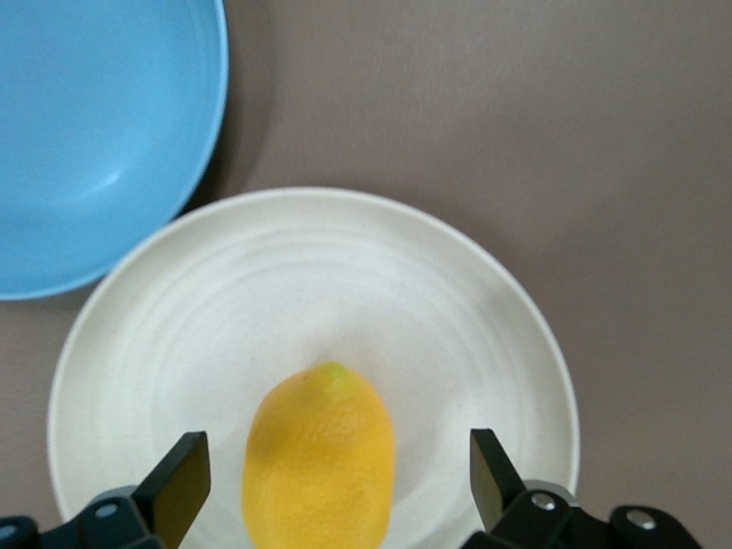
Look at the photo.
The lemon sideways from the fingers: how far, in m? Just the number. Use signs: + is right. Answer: -0.007
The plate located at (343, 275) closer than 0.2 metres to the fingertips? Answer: yes
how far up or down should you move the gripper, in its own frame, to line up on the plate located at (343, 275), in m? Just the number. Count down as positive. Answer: -0.056
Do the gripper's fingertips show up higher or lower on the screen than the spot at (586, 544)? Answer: higher
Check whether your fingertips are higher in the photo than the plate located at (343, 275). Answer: no
